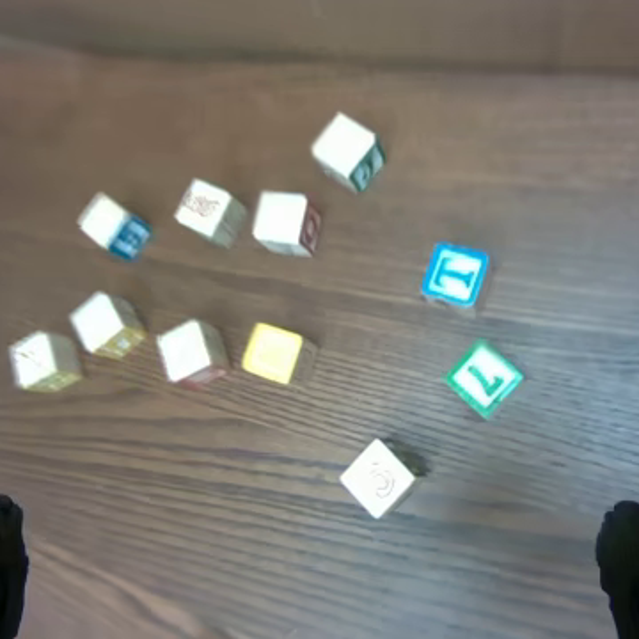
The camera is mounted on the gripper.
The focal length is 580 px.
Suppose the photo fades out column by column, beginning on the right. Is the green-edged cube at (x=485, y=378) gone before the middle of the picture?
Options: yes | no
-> yes
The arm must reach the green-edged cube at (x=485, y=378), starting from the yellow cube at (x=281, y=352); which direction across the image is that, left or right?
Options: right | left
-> right
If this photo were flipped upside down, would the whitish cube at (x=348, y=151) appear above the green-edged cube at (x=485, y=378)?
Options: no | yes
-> no
